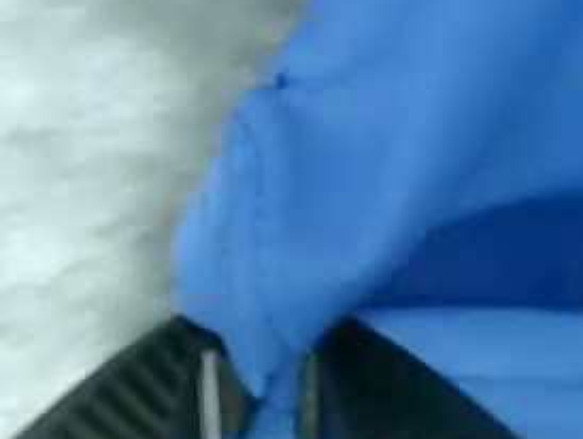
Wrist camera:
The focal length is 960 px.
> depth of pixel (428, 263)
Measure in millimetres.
141
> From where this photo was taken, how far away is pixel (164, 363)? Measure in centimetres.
11.6
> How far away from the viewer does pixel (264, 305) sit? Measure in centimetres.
13.2
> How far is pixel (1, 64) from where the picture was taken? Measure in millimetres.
151
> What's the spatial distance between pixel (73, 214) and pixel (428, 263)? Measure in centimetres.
6.2
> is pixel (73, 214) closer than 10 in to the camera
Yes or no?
yes
